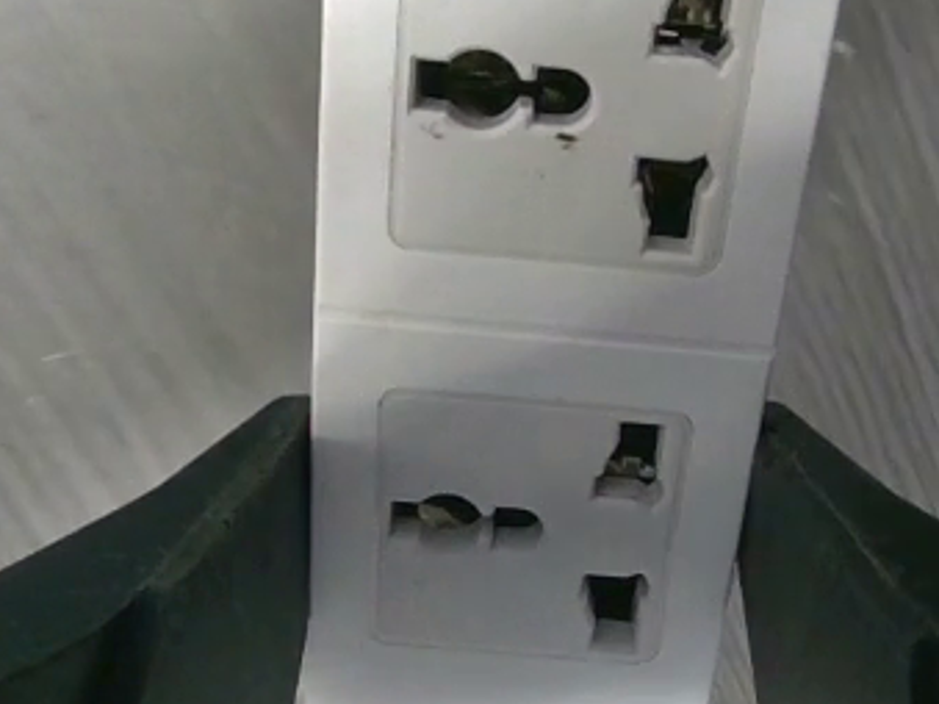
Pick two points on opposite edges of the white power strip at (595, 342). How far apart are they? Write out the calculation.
Physical span ≈ 4.7 cm
Edges: (317, 333), (771, 348)
Apparent span = sqrt((771 - 317)^2 + (348 - 333)^2) = 454 px
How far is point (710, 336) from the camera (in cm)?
12.5
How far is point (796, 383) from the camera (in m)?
0.222
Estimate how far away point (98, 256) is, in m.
0.192
